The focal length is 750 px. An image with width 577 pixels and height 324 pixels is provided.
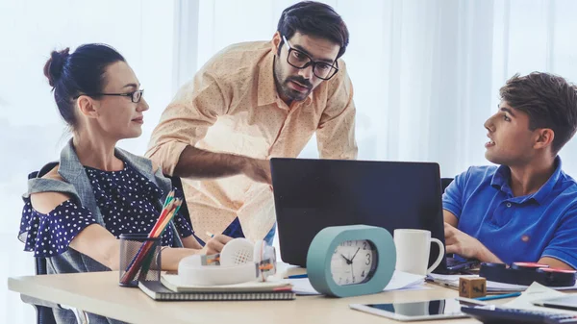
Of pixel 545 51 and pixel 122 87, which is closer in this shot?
pixel 122 87

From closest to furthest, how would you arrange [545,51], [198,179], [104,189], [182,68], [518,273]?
[518,273], [104,189], [198,179], [182,68], [545,51]

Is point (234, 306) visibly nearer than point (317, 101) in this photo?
Yes

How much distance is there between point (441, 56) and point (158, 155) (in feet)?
7.51

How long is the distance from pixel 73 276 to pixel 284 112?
137 centimetres

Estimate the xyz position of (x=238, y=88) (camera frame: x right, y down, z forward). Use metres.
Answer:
(-0.17, -0.25, 2.53)

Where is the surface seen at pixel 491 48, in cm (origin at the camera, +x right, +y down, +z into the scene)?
(113, -63, 413)

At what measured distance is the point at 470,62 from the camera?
13.6 feet

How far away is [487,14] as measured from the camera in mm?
4129

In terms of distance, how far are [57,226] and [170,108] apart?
0.86 meters

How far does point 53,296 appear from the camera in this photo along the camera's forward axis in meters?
1.27

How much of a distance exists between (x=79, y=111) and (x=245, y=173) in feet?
1.76

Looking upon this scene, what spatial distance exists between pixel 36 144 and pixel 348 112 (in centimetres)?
120

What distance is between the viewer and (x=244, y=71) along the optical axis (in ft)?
8.37

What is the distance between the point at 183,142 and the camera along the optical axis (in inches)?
92.7

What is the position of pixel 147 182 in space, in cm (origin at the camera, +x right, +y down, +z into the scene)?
(-38, 5, 202)

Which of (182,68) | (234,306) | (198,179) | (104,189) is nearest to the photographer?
(234,306)

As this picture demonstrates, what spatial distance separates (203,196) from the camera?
273 centimetres

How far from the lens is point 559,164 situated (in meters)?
2.05

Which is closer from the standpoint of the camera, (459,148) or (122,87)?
(122,87)

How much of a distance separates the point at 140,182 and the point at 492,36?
2707mm

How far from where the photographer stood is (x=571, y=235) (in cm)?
184

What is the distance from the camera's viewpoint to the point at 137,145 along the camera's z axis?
3082 millimetres
